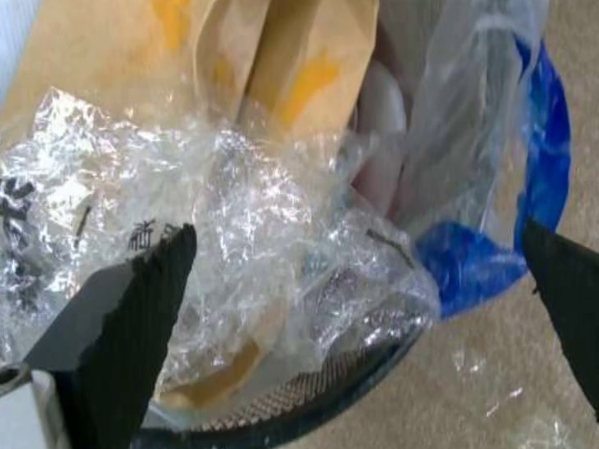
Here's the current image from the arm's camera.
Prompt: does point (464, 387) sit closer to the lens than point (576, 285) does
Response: no

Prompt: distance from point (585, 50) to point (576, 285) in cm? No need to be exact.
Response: 49 cm

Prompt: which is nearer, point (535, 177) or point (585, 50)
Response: point (535, 177)

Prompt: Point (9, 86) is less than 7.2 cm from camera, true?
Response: no

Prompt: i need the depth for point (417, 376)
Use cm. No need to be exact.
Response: 40 cm

